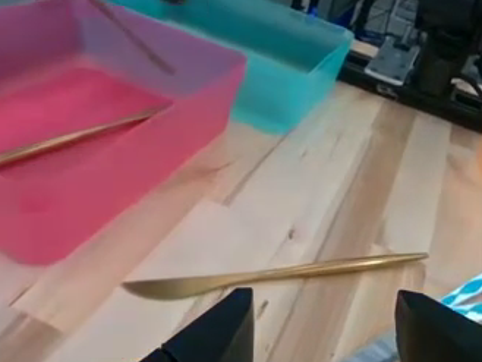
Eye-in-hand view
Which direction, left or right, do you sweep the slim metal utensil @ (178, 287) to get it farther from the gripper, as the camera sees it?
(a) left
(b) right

a

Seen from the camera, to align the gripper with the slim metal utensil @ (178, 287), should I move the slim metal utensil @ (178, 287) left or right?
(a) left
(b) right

b

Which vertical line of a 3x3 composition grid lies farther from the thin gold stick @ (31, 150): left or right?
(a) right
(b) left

a

